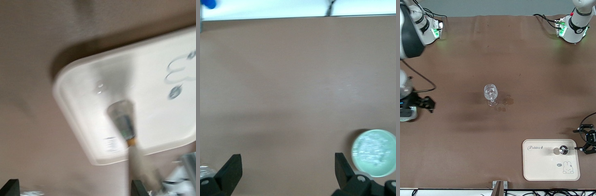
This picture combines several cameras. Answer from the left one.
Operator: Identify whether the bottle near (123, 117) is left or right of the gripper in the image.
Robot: Right, as far as I can tell.
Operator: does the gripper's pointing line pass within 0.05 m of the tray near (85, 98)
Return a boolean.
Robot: False
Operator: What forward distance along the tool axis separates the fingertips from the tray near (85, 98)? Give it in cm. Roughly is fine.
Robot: That'd be 6 cm.
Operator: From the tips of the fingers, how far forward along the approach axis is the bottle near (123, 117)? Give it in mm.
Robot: That'd be 91 mm.
